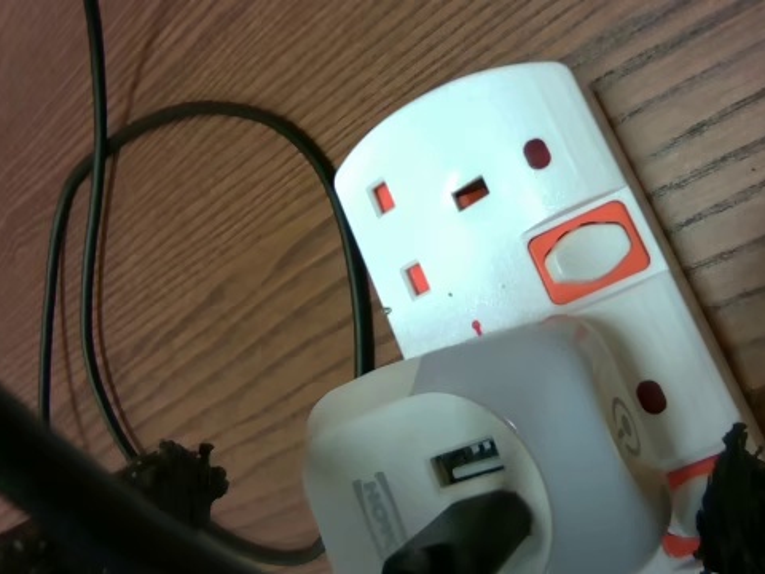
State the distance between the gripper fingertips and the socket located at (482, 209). 5.6 centimeters
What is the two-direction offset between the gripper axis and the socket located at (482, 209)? right by 0.5 centimeters, then up by 3.8 centimeters
